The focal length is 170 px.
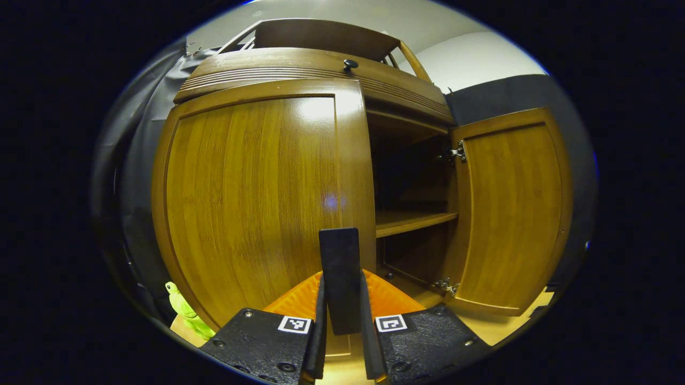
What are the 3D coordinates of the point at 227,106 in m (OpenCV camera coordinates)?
(-0.138, -0.123, 0.145)

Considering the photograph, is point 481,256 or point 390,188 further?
point 390,188

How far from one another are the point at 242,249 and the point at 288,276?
2.40 inches

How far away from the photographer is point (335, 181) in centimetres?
17.3

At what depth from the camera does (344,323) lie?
122 millimetres

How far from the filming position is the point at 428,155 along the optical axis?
404mm

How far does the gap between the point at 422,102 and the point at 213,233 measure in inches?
17.02

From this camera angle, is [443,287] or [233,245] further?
[443,287]

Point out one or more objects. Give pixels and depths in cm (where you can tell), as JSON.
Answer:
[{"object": "green toy", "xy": [184, 312]}, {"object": "dark knob", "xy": [350, 64]}, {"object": "shelf", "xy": [415, 220], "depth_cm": 31.7}]

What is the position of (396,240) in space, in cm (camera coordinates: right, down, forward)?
(19.8, 18.5, 57.7)

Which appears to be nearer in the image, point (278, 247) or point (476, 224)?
point (278, 247)

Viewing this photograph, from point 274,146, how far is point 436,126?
334 mm

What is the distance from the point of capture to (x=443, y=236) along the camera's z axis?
379 millimetres

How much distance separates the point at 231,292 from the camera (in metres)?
0.150

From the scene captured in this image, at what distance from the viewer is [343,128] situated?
17.7cm

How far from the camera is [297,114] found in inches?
6.77

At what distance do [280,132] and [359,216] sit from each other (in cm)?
13.4

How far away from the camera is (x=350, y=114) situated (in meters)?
0.180
